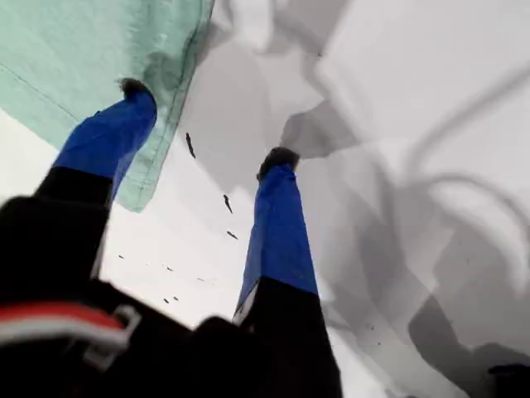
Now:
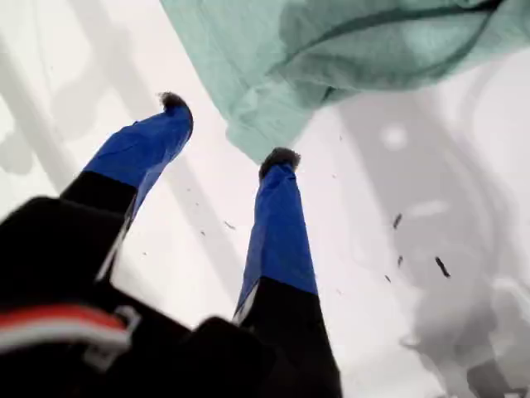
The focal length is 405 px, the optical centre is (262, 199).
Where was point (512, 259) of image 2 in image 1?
[353, 191]
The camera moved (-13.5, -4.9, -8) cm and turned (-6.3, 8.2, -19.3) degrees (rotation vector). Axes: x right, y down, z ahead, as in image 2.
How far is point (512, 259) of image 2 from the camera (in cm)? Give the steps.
In image 1: (353, 191)
Lens distortion: small
Corrected for the turn = (353, 191) rotated by (6.3, -8.2, 19.3) degrees = (300, 168)
Parallax in x = 300 - 512 = -212 px
Pixels from centre = 300 - 262 = 38 px
Depth = (focal length × move right - pixels from centre × move ahead) / parallax = (405 × (-13.5) - 38 × (-8)) / (-212) = (-5467.5 - (-304)) / (-212) = -5163.5 / (-212) = 24.4 cm
